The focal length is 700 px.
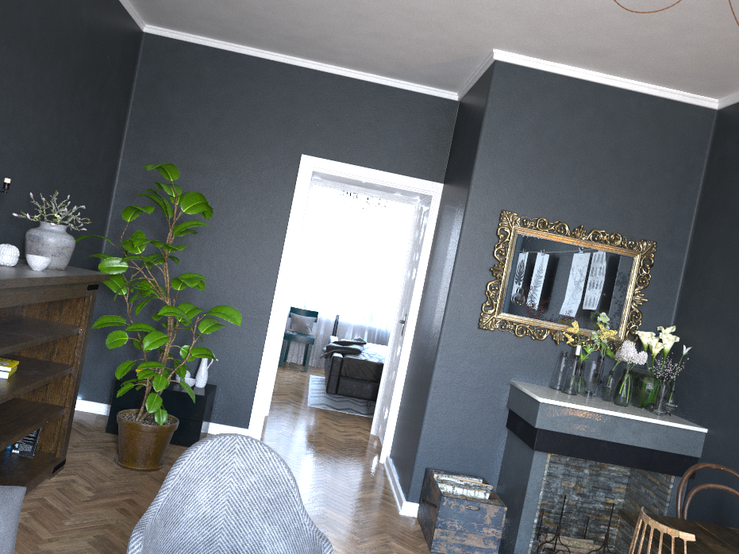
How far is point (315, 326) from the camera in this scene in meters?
10.1

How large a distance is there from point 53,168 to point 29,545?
2.19m

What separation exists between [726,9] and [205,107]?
3644 mm

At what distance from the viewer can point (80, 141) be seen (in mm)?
4569

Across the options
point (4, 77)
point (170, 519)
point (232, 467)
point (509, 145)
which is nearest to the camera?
point (170, 519)

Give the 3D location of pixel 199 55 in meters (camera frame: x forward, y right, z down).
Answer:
(5.46, -1.31, -1.70)

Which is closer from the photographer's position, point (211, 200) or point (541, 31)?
point (541, 31)

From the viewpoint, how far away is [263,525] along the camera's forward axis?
244 cm

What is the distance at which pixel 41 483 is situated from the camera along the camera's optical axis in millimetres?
3811

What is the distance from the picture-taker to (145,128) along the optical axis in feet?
17.8

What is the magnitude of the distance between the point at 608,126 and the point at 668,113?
16.1 inches

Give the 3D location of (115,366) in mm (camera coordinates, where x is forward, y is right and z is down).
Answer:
(5457, -1972, 694)

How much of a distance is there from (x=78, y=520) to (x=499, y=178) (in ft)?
10.1

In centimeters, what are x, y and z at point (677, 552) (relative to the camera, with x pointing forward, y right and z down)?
(241, 107, 95)

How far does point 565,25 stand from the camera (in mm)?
3861

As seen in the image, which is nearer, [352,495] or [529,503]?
[529,503]

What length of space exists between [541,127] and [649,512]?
2.46 m

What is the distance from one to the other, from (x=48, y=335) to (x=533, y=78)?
322 cm

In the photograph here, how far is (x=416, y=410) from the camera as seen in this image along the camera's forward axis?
4794mm

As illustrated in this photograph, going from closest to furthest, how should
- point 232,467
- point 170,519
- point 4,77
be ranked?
point 170,519
point 232,467
point 4,77

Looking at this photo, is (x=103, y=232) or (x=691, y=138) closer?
(x=691, y=138)

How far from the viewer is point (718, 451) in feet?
12.6

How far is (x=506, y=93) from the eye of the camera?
4.49 meters
